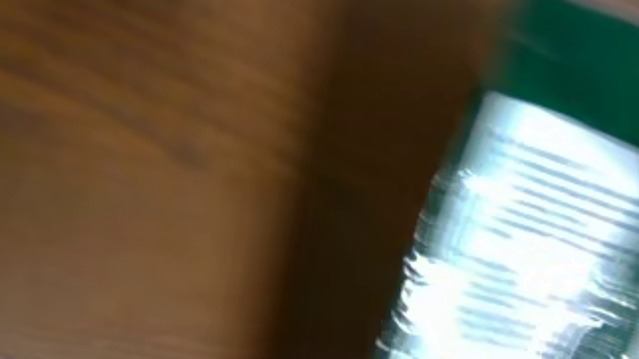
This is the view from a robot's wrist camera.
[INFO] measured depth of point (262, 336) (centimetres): 30.2
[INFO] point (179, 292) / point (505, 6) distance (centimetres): 26.6
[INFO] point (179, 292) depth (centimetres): 28.2
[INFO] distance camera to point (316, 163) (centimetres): 32.7
